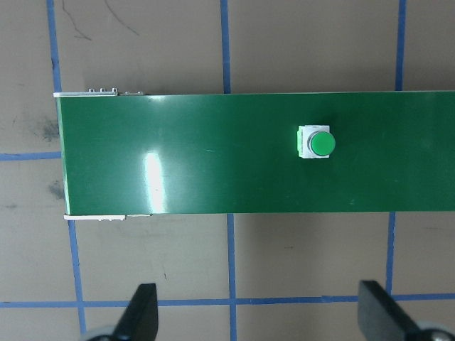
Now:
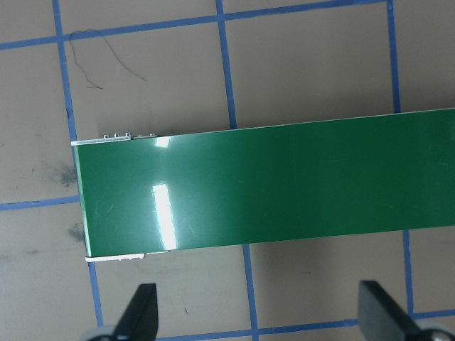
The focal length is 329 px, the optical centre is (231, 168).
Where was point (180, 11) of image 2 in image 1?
out of view
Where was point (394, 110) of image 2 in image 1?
[396, 87]
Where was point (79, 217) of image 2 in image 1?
[60, 174]
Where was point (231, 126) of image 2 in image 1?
[225, 91]
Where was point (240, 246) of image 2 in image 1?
[225, 215]
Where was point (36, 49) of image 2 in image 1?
out of view
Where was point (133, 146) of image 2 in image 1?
[119, 103]
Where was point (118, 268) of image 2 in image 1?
[99, 228]
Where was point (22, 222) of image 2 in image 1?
[1, 174]
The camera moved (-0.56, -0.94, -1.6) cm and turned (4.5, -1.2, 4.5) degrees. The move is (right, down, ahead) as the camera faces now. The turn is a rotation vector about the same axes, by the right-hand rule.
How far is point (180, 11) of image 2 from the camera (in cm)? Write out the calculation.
In image 1: out of view, so can't triangulate
Depth by eye: about 48.2 cm
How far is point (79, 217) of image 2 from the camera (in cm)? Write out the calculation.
In image 1: (60, 174)
Lens distortion: small
Corrected for the turn = (60, 174) rotated by (-4.5, 1.2, -4.5) degrees = (70, 213)
Shift in x = 70 - 79 = -9 px, too small to triangulate
Depth by eye: about 50.7 cm
